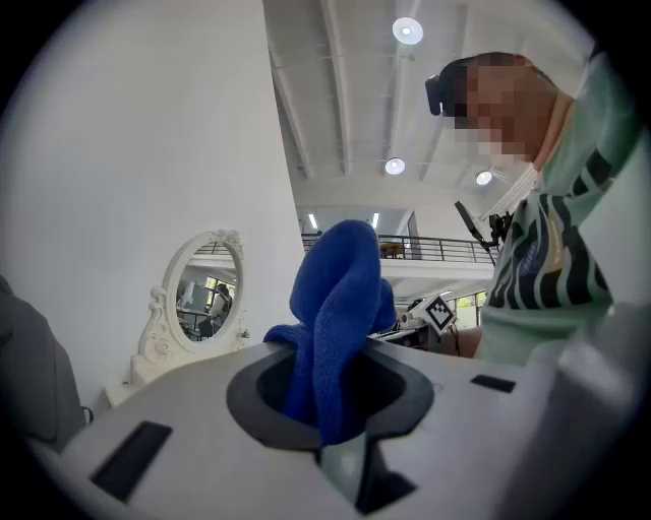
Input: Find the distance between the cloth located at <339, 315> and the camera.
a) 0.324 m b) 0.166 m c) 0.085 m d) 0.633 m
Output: c
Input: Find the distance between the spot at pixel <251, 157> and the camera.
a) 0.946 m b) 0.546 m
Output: a
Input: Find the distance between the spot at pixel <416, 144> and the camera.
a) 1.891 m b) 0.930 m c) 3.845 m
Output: c
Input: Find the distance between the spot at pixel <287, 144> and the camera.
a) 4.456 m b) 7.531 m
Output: a
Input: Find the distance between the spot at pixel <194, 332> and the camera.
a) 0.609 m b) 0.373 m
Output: a
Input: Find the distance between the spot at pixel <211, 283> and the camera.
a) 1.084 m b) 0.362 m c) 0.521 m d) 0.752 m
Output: d
